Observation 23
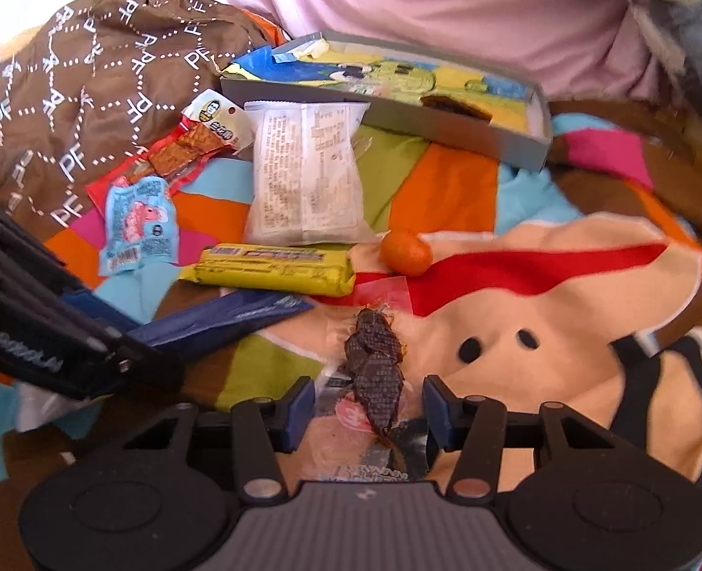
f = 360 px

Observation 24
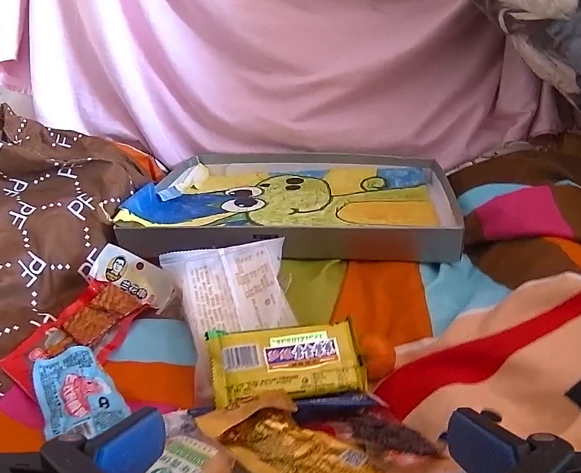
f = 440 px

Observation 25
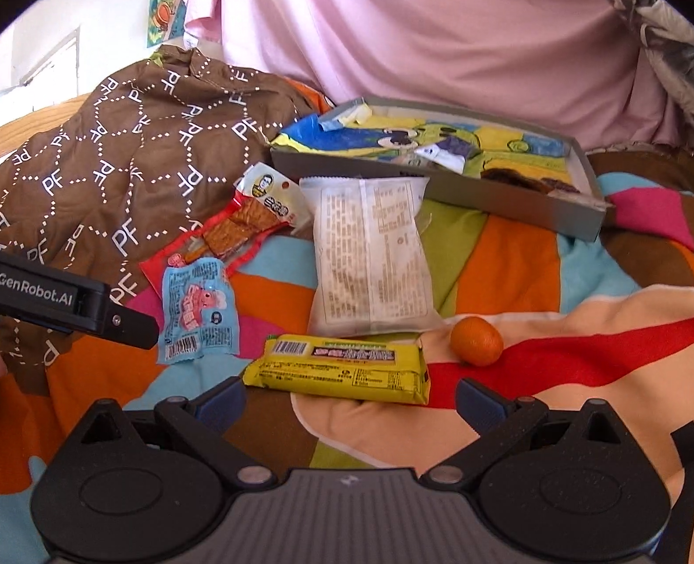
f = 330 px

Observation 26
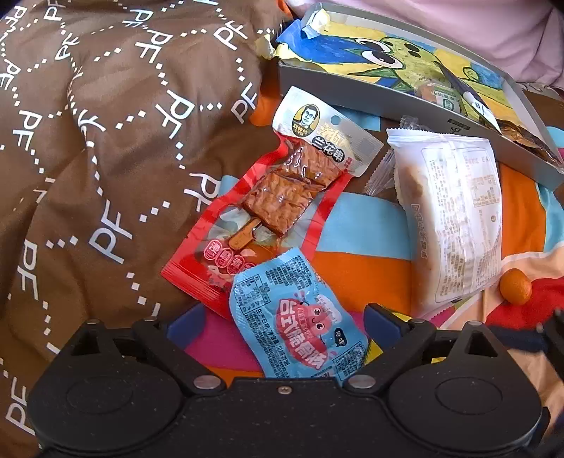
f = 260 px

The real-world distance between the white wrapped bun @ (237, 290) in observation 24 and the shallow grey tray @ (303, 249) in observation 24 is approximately 87 millimeters.
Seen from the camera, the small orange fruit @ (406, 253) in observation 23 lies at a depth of 235 millimeters.
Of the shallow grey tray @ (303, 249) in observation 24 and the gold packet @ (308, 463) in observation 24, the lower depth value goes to the gold packet.
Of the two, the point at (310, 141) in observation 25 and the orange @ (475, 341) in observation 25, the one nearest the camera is the orange @ (475, 341) in observation 25.
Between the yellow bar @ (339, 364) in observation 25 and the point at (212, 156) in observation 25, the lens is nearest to the yellow bar @ (339, 364) in observation 25.
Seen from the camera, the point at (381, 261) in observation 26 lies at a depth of 179 millimeters.
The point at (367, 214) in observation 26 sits 183 millimeters from the camera.
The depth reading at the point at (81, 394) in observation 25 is 151 millimeters.
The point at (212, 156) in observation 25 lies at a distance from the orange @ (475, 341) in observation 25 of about 327 millimeters.
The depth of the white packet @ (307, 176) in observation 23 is 249 millimeters.
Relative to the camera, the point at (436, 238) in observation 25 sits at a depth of 270 millimeters.
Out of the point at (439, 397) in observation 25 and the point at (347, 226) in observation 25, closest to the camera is the point at (439, 397) in observation 25.
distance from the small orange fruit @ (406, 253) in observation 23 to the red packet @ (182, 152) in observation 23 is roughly 223 millimeters
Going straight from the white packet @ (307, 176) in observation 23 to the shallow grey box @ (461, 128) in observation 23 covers 143 millimeters.
